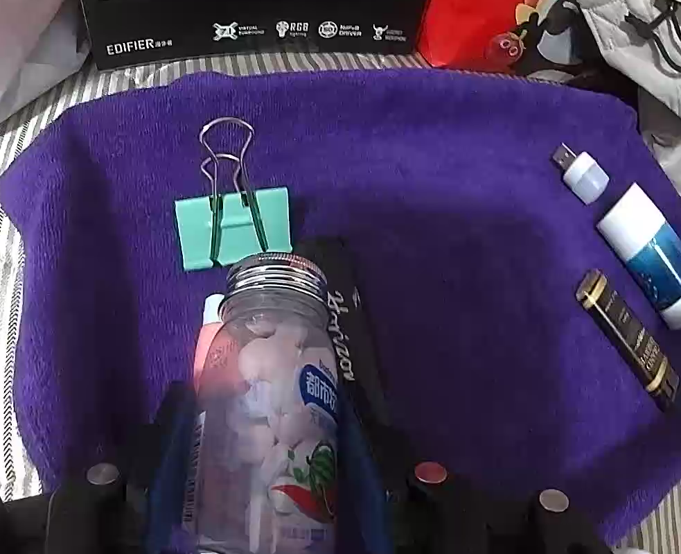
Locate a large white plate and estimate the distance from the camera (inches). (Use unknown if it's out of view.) unknown
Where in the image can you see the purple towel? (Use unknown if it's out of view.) x=445, y=357
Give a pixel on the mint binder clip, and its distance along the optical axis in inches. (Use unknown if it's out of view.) x=233, y=225, 5.9 inches
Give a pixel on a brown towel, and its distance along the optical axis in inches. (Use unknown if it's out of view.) unknown
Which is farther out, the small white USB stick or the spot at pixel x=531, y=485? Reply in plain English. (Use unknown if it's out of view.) Of the small white USB stick and the spot at pixel x=531, y=485, the one farther from the camera is the small white USB stick.
